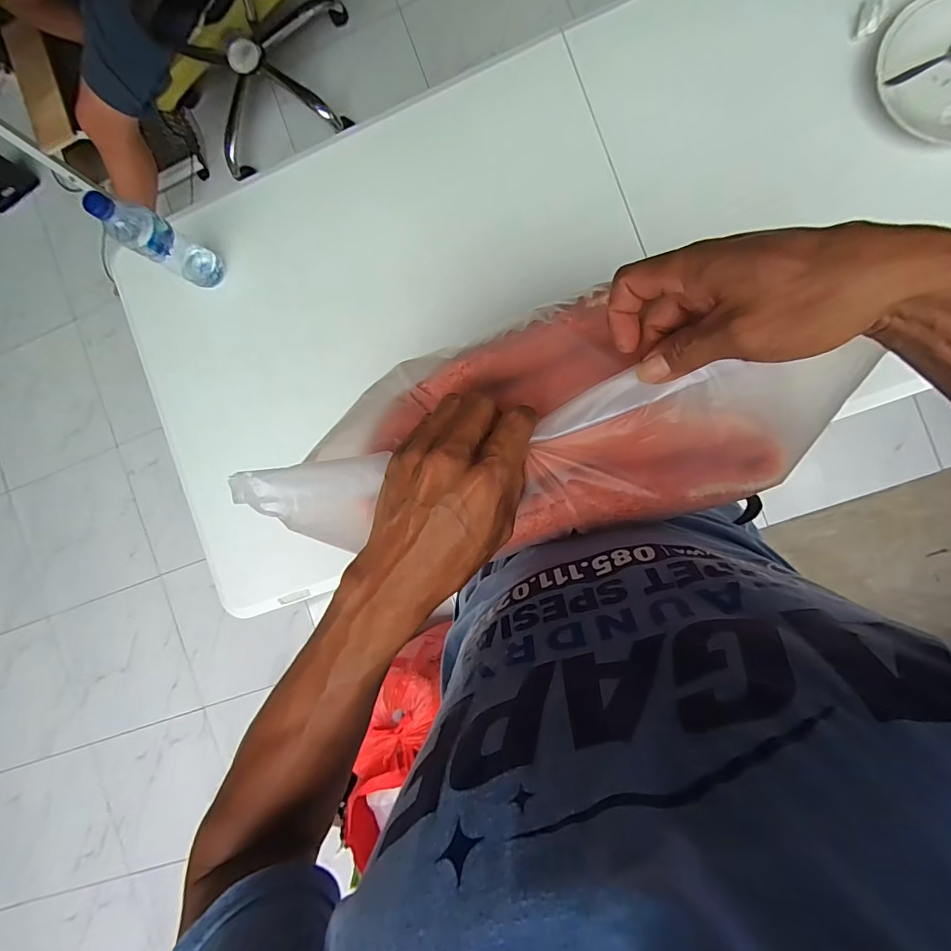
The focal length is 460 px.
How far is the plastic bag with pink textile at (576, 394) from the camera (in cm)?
33.0
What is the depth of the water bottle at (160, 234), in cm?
73.1
